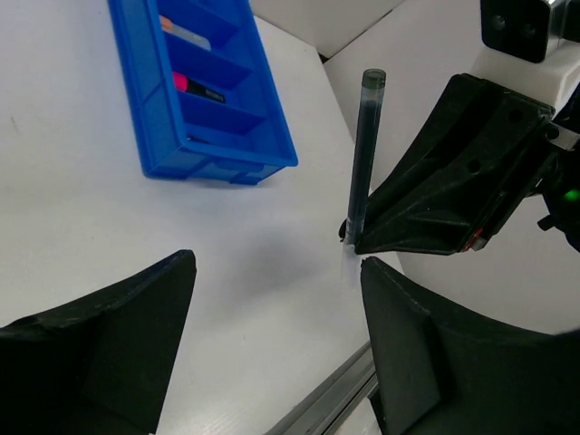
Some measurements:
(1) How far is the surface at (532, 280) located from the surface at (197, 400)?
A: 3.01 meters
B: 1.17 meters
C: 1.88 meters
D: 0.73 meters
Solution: D
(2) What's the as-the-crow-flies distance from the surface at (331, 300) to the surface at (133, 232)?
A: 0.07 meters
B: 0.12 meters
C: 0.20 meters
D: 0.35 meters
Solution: D
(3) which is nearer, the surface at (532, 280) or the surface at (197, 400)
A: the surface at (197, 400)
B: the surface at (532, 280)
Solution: A
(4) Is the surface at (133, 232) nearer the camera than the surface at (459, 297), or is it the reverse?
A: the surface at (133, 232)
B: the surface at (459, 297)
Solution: A
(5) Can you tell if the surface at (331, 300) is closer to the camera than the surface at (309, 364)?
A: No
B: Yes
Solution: A
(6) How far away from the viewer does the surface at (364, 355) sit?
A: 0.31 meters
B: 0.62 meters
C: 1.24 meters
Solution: B
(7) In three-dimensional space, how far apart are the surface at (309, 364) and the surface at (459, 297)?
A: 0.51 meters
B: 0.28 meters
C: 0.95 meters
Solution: A
